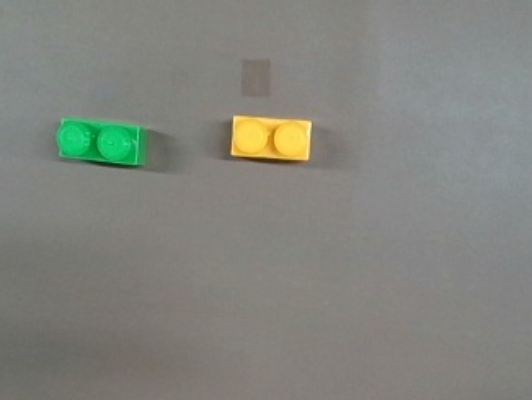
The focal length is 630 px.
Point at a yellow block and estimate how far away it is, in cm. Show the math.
Pixel: (258, 137)
Opposite edges: (232, 136), (308, 141)
Apparent size = sqrt((308 - 232)^2 + (141 - 136)^2) = 76 px
Real size: about 5.9 cm
Depth = focal length * real size / apparent size = 630 * 5.9 / 76 = 48.9 cm
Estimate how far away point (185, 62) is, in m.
0.53
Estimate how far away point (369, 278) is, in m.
0.56
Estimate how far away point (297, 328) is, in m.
0.57
